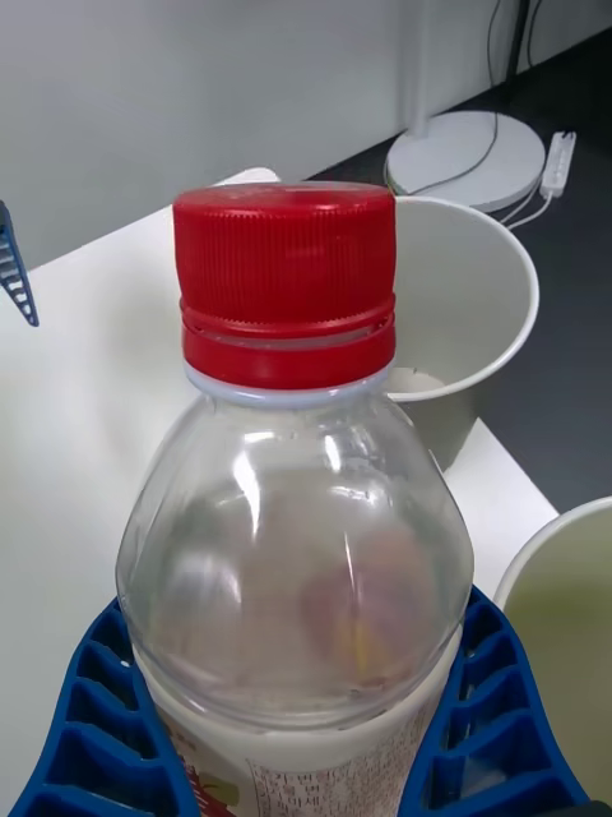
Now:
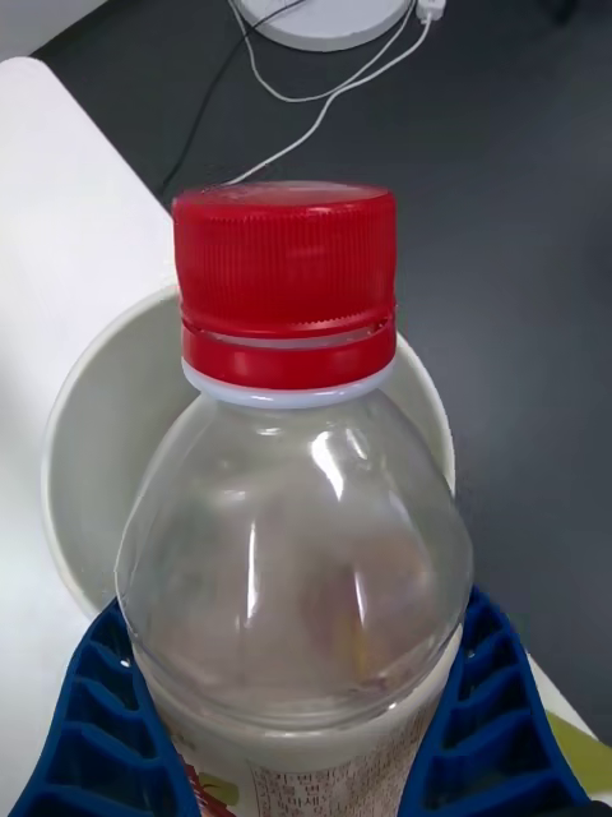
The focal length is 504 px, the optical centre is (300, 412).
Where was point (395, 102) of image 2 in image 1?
hidden
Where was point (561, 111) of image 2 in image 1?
out of view
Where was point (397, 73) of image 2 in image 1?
[521, 231]
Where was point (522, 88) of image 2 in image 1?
out of view
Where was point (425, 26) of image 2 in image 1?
[546, 200]
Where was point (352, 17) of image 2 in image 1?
[485, 192]
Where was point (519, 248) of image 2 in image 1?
out of view
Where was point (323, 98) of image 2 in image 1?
hidden
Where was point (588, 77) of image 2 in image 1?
out of view
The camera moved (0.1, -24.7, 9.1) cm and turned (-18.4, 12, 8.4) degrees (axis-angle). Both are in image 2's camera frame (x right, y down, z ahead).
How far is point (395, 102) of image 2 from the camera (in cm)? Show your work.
Match in image 1: hidden, so can't triangulate
Estimated depth ≈ 141.7 cm
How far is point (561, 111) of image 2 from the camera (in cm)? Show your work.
Match in image 1: out of view, so can't triangulate
Estimated depth ≈ 139.3 cm
